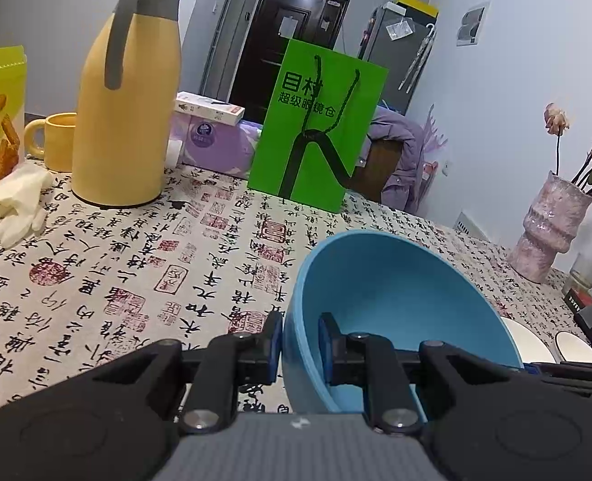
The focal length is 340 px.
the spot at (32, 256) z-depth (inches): 11.0
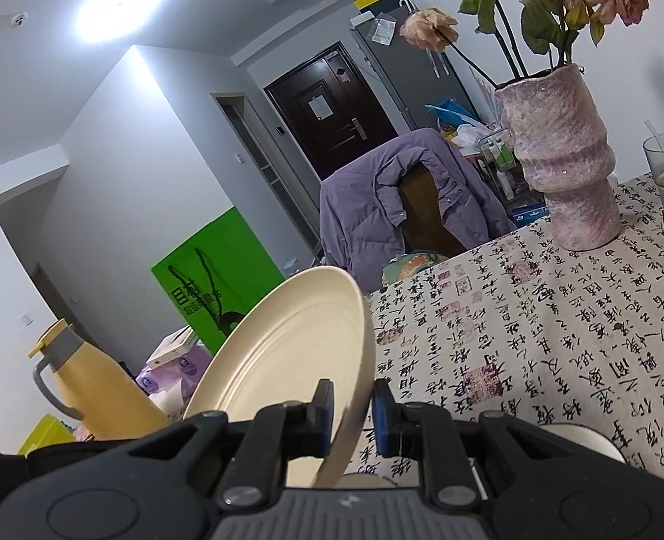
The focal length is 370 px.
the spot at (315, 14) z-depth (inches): 150.4
